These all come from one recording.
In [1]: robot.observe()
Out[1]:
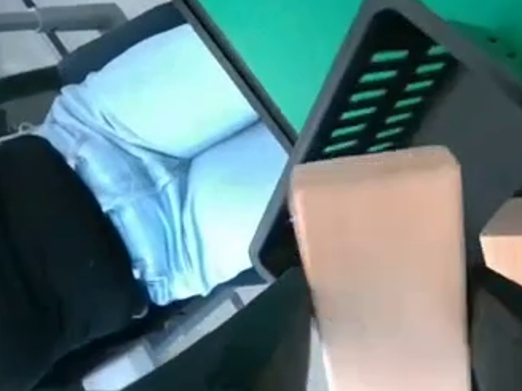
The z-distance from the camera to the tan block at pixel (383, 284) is 9.1 centimetres.
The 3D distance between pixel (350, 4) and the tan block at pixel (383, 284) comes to 13.1 centimetres.
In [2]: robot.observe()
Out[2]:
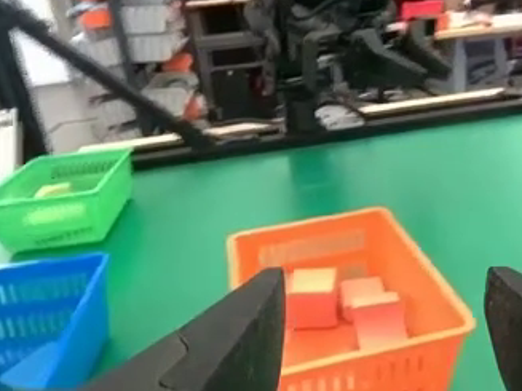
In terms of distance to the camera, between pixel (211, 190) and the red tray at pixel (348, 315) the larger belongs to pixel (211, 190).
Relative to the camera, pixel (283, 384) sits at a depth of 23.0 centimetres.
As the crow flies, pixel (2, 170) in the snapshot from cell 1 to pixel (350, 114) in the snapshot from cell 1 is 61.3 centimetres.
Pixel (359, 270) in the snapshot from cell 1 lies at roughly 9.1 centimetres from the camera.
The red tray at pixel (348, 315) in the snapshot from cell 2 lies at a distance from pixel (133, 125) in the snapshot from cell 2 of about 227.2 centimetres.
